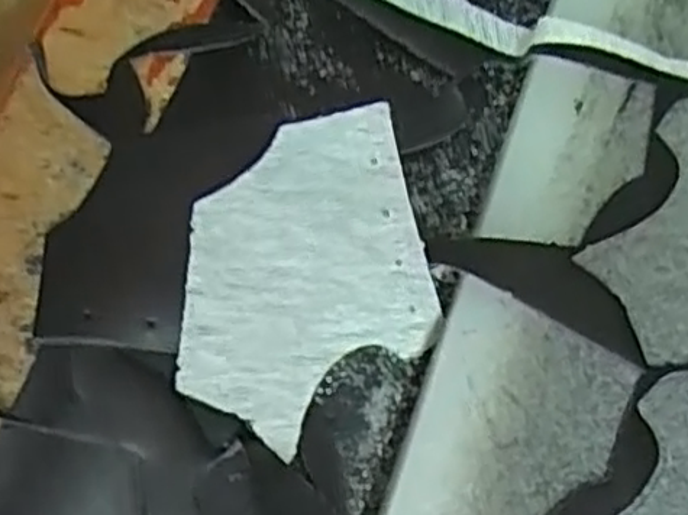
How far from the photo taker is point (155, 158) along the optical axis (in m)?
0.39

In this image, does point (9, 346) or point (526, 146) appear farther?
point (526, 146)

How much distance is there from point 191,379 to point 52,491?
61 millimetres

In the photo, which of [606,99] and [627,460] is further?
[606,99]

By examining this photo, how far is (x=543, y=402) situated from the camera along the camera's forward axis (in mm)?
343

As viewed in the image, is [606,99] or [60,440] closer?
[60,440]

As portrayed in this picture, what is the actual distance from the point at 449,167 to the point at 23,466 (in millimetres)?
210

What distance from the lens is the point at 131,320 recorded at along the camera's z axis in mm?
359

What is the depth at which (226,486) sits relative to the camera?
1.168 ft

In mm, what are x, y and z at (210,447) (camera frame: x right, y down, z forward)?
(-51, 72, 360)

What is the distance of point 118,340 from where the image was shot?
35.6 cm

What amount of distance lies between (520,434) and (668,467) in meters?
0.06

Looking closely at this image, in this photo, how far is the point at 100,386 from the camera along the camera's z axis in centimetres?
35.1

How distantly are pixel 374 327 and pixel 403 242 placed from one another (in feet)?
0.12

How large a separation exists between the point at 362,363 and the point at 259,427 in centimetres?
5.1

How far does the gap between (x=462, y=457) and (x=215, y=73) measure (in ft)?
0.62

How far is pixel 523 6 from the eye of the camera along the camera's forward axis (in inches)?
17.72

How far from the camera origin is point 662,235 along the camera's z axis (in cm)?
37.0

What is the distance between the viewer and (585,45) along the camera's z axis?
39.2 cm

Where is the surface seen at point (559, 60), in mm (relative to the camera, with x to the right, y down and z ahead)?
(90, -83, 391)

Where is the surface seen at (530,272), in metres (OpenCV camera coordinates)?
(0.072, 0.006, 0.362)
